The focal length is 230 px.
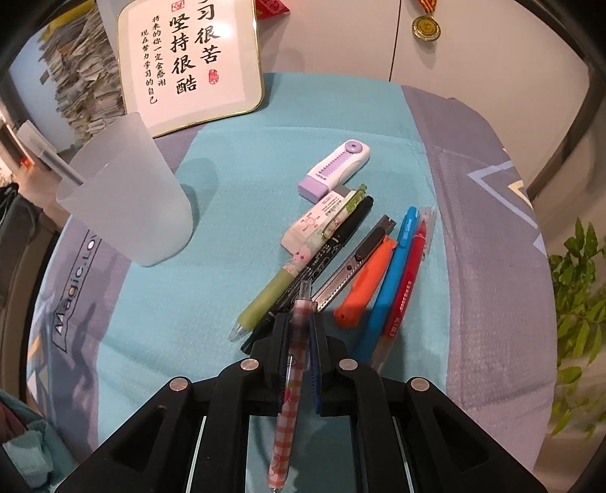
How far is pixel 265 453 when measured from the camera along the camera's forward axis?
4.03 inches

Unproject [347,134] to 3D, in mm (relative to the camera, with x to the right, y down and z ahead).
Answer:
(48, -128, 211)

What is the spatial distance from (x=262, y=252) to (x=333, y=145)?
126 millimetres

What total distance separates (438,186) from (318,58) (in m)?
0.463

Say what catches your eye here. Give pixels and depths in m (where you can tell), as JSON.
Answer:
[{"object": "pink checked pen", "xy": [291, 379]}, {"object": "soft teal cloth", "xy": [235, 212], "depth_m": 0.175}, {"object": "eraser", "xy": [335, 171], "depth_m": 0.170}, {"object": "metal utility knife", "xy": [354, 262], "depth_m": 0.147}]

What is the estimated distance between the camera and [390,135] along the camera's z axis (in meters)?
0.210

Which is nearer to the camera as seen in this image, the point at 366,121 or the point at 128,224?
the point at 128,224

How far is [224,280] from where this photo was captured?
15.2cm

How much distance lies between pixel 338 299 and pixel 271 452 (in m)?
0.106

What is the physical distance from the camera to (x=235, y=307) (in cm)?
14.4

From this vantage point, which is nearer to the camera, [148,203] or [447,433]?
[447,433]

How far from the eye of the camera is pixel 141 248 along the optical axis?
5.44 inches

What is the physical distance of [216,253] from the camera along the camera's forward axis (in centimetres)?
16.1

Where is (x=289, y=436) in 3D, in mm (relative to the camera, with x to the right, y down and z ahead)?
(-6, 93, 97)

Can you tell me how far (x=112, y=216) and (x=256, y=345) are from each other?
111 millimetres

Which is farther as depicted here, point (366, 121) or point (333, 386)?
point (366, 121)

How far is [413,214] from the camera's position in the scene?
159 mm

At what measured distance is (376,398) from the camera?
0.199 feet
